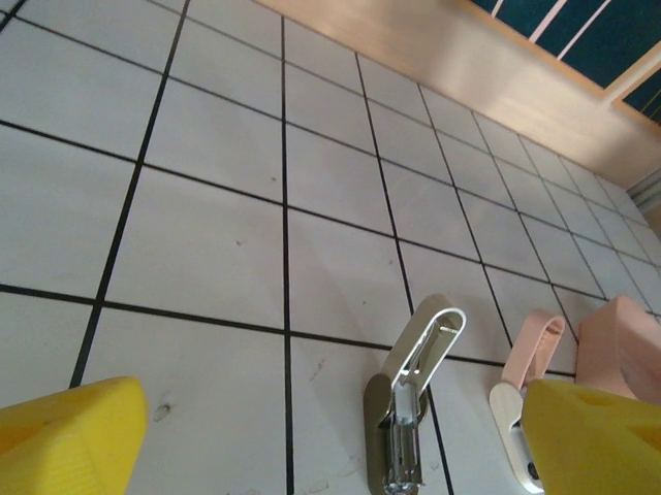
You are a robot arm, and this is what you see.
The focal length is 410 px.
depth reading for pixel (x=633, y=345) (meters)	0.401
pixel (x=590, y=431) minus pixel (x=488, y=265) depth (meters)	-0.313
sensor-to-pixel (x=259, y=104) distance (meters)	0.353
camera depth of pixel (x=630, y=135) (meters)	0.674
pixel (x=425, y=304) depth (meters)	0.219
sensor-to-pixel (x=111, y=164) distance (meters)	0.245
